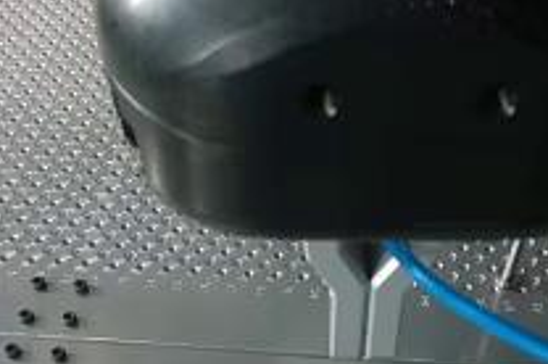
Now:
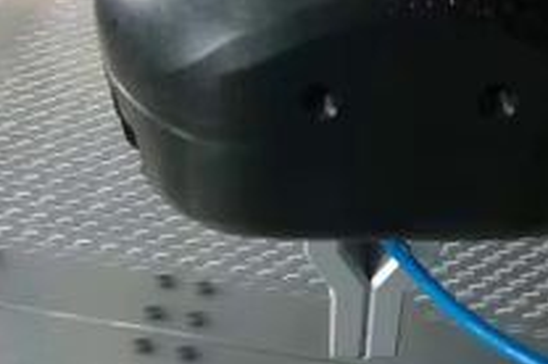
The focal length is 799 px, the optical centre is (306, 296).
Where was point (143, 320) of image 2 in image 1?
[15, 325]
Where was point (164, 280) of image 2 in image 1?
[38, 283]
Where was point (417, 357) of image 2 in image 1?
[299, 337]
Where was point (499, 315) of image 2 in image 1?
hidden
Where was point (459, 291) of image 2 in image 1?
hidden
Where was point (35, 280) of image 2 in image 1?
out of view
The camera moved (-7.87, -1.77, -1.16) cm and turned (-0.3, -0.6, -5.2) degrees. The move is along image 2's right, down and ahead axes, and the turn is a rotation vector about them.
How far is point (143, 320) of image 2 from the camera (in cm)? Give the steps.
In image 1: (15, 325)
Lens distortion: small
With the camera's turn undone = (15, 325) rotated by (0.3, 0.6, 5.2) degrees = (23, 295)
Disparity in x = 23 - 143 = -120 px
Pixels from centre = 23 - 306 = -283 px
Depth = (focal length * move right - pixels from centre * move ahead) / disparity = (799 * (-7.87) - (-283) * (-1.16)) / (-120) = (-6288.13 - 328.28) / (-120) = -6616.41 / (-120) = 55.1 cm
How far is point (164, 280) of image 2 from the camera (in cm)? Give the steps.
In image 1: (38, 283)
Lens distortion: small
With the camera's turn undone = (38, 283) rotated by (0.3, 0.6, 5.2) degrees = (50, 255)
Disparity in x = 50 - 164 = -114 px
Pixels from centre = 50 - 306 = -256 px
Depth = (focal length * move right - pixels from centre * move ahead) / disparity = (799 * (-7.87) - (-256) * (-1.16)) / (-114) = (-6288.13 - 296.96) / (-114) = -6585.09 / (-114) = 57.8 cm
